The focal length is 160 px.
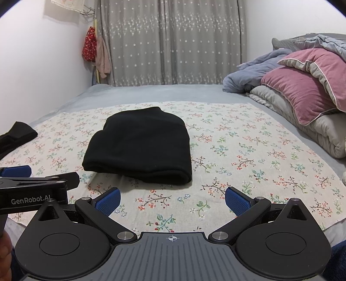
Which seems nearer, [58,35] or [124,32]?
[58,35]

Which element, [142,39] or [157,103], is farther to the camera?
[142,39]

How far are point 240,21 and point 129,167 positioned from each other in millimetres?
2618

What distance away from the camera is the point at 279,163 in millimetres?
305

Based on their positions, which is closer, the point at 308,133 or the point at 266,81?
the point at 308,133

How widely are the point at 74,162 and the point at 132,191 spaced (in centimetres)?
19.2

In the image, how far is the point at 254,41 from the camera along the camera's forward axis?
163.8cm

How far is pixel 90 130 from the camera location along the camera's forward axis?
508mm

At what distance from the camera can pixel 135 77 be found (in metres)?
2.210

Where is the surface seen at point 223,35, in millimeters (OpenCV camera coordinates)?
(706, -1677, 1822)

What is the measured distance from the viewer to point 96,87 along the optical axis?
1389mm

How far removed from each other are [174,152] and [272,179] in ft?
0.650

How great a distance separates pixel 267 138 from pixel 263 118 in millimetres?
192

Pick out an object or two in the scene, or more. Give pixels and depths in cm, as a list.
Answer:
- floral sheet [248,151]: 35.3 cm

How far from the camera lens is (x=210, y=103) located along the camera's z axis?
28.83 inches

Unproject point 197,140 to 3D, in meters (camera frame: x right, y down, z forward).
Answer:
(0.059, -0.028, 0.406)

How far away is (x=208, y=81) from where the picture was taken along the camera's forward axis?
2.200 m

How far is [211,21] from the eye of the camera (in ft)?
5.675
